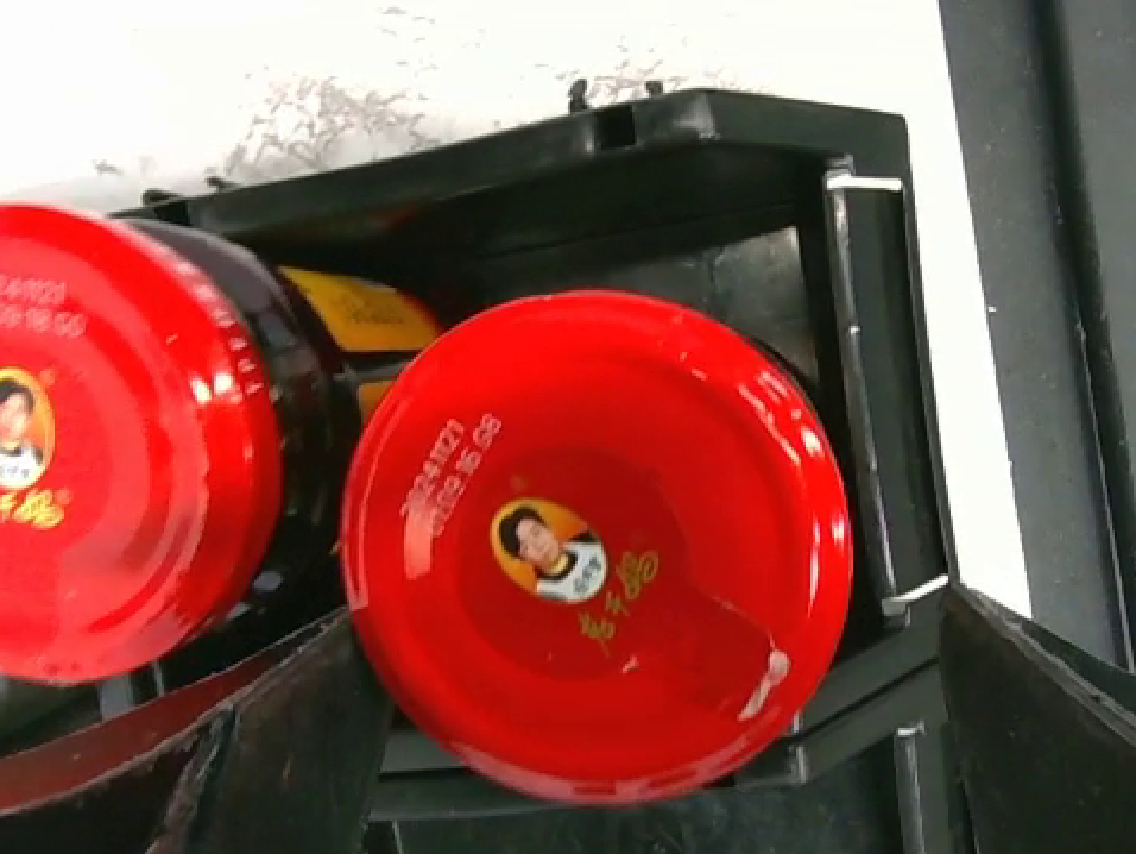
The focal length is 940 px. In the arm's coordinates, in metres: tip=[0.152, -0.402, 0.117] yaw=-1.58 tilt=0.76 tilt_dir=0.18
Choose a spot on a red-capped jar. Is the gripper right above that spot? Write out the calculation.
Red-capped jar: at (597, 534)
Spot straight below the gripper: (666, 605)
Gap right in the picture ≈ -0.002 m
Gap up in the picture ≈ 0.018 m
Picture right, in the arm's axes = (cos(yaw), sin(yaw)) = (cos(-1.58), sin(-1.58)) = (-0.009, -1.000)
Picture up, in the arm's axes = (-sin(yaw), cos(yaw)) = (1.000, -0.009)
Move = gap right × picture right + gap up × picture up = -0.002 × (-0.009, -1.000) + 0.018 × (1.000, -0.009) = (0.018, 0.002) m
Target = tip + move = (0.152, -0.402) + (0.018, 0.002) = (0.170, -0.400) m
Distance to move = √(0.018² + 0.002²) = 0.018 m
Lined up (within 0.02 m)? 0.018 < 0.02, so yes
